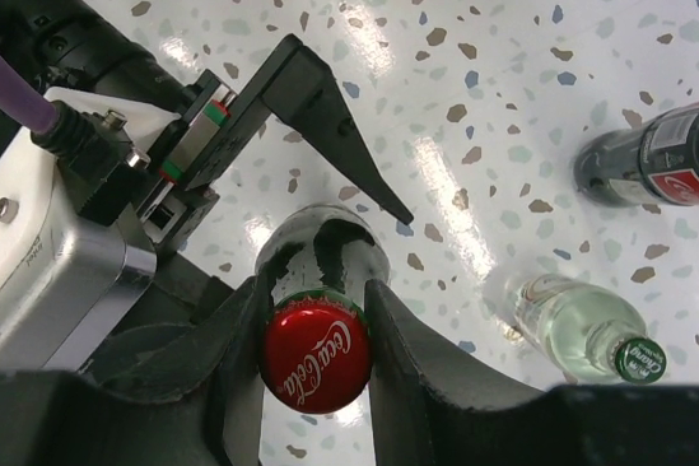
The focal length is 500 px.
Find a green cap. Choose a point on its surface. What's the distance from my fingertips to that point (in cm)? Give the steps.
Where the fingertips would meet: at (317, 287), depth: about 14.9 cm
Green cap: at (638, 358), depth: about 27.6 cm
Ahead = object depth - fingertip depth = 27.6 - 14.9 = 12.7 cm
Right of the fingertips: about 17.8 cm
Down from the fingertips: about 5.6 cm
Total distance = sqrt(ahead^2 + right^2 + down^2) = sqrt(12.7^2 + 17.8^2 + 5.6^2) = 22.6 cm
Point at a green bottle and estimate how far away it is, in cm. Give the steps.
Position in the image: (590, 332)
Opposite edges: (568, 372), (608, 292)
Apparent span = sqrt((608 - 568)^2 + (372 - 292)^2) = 89 px
Physical span: about 5.9 cm
Depth = focal length * physical span / apparent span = 500 * 5.9 / 89 = 33.1 cm
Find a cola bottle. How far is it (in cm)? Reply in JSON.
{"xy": [663, 162], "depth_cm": 29.3}
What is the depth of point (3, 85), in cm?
10.0
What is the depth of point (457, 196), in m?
0.45
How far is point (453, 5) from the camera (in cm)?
44.5
